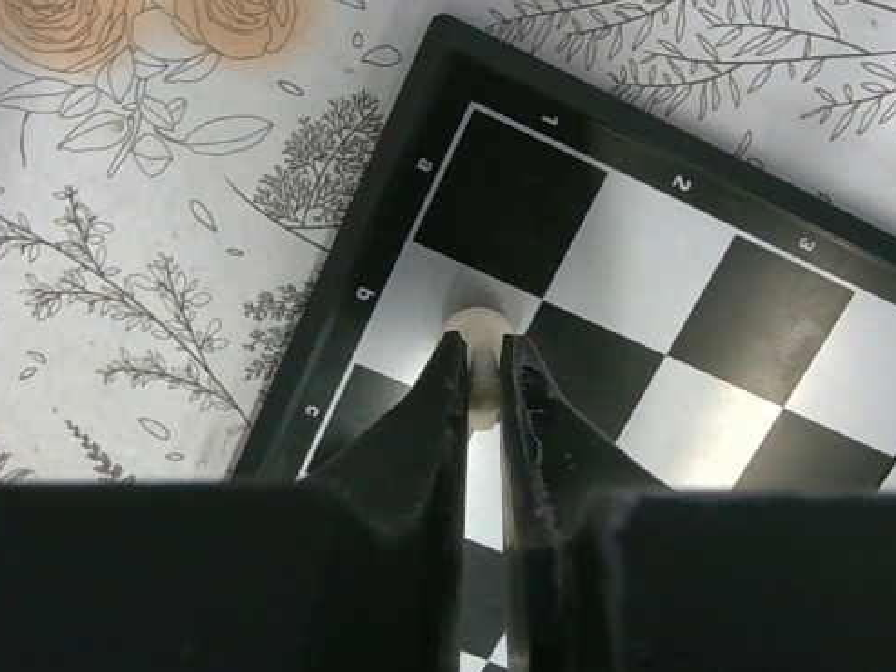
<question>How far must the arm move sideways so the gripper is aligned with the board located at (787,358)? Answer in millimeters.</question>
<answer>69 millimeters right</answer>
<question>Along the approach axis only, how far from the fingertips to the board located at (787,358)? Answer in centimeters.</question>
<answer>1.5 centimeters</answer>
